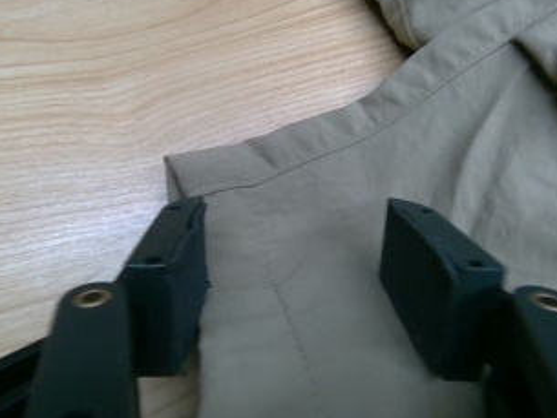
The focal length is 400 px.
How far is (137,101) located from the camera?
0.414 ft

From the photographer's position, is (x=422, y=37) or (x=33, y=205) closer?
(x=33, y=205)

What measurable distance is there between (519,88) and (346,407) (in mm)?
117

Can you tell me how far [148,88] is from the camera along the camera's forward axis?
12.8 cm

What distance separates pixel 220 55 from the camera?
13.7 cm

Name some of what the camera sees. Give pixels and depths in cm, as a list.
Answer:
- fabric (307, 187): 10.5 cm

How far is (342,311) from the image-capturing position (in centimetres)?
9.2

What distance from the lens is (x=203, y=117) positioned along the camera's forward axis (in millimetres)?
127

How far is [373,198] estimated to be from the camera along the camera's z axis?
106mm

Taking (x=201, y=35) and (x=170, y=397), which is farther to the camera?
(x=201, y=35)

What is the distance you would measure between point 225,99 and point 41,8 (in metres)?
0.076

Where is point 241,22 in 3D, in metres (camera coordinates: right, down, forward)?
(-0.013, -0.068, 0.143)

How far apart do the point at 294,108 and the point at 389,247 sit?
0.061 metres

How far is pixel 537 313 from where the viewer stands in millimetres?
64

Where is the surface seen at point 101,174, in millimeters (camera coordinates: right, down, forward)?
(-53, -10, 116)

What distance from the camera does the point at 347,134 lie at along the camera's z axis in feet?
0.381

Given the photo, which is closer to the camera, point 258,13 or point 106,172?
point 106,172
